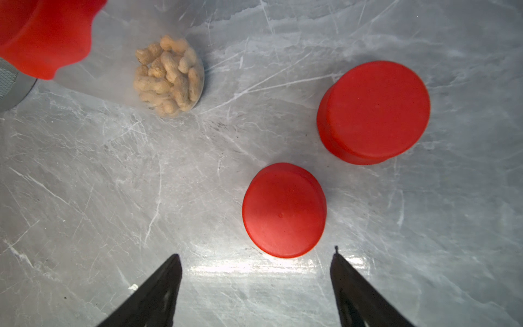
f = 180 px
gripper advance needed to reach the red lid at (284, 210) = 0.05 m
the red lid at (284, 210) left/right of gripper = right
